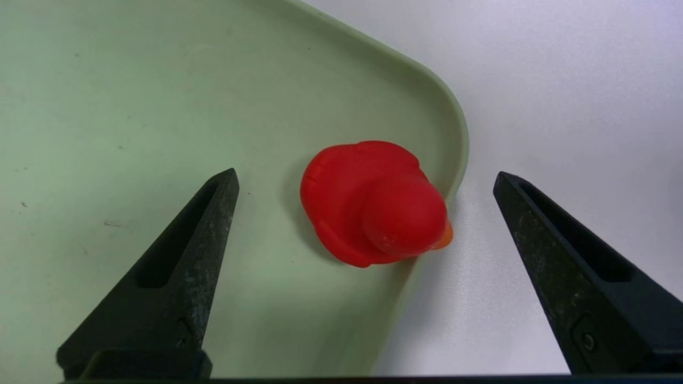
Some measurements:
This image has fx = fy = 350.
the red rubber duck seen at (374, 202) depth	4.3 inches
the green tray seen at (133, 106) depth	5.4 inches
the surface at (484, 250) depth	5.8 inches
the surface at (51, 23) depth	5.4 inches
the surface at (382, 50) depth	5.4 inches
